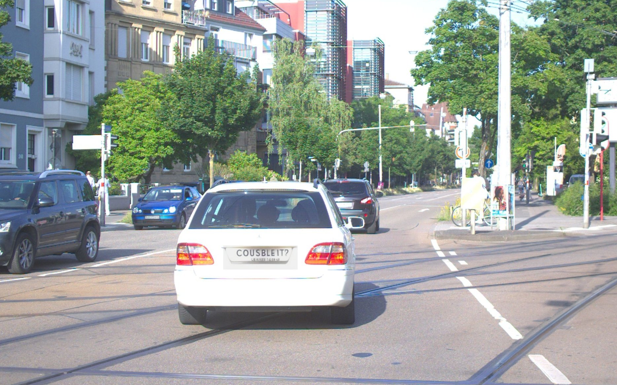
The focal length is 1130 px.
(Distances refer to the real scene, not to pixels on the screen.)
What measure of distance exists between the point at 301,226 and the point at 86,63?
48851 mm

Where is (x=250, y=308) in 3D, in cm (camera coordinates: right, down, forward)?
(-52, 104, 1015)

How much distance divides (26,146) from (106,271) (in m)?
35.2

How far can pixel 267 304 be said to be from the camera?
10.1m

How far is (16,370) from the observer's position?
9.18 metres

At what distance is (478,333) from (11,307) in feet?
18.5

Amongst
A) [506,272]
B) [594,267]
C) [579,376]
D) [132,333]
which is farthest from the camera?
[594,267]

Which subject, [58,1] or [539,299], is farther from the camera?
[58,1]

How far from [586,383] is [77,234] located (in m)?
12.4

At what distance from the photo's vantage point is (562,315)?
1314cm

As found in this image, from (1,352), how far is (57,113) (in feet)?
154

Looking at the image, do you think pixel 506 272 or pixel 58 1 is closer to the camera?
pixel 506 272

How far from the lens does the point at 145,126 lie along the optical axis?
56.1 meters

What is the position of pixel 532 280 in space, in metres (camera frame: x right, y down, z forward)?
(3.54, 1.39, 17.86)

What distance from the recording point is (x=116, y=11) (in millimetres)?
63820

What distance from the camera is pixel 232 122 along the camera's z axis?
49.8 metres

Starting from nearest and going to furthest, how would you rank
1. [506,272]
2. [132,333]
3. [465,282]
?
[132,333], [465,282], [506,272]

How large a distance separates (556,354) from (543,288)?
6.60 meters

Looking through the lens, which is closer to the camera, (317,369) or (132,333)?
(317,369)

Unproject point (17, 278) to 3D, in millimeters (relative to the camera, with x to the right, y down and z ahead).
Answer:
(-4544, 1334, 17637)

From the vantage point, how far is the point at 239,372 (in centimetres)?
910

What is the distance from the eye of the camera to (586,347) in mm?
10658

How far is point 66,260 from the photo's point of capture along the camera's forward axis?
21483 mm
